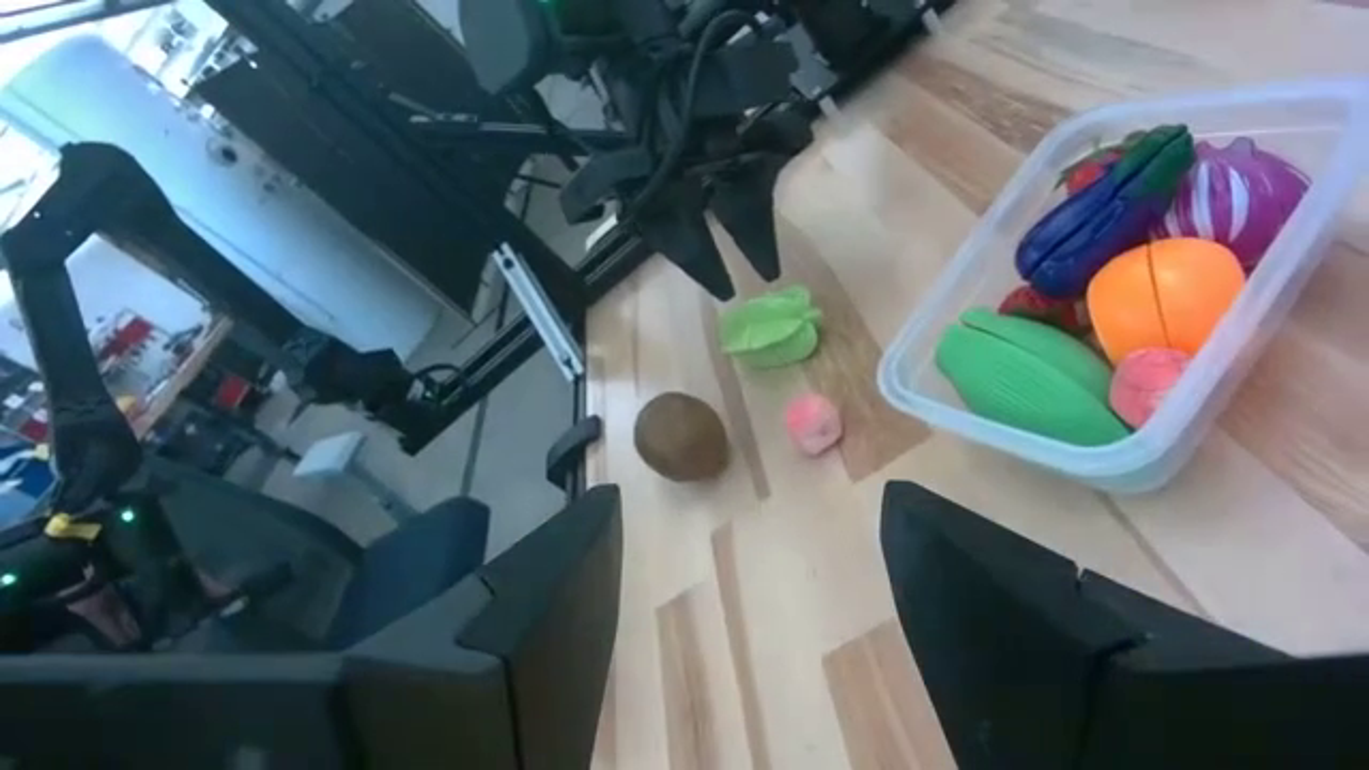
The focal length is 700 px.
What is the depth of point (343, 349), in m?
0.73
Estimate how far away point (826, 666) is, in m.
0.30
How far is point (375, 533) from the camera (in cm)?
156.9
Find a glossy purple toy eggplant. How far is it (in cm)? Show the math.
Pixel: (1096, 225)
Endpoints: (1088, 183), (1139, 242)
Apparent span = sqrt((1139 - 1088)**2 + (242 - 183)**2) = 78 px
Real span ~ 3.1 cm
Distance = focal length * real span / apparent span = 700 * 3.1 / 78 = 27.8 cm
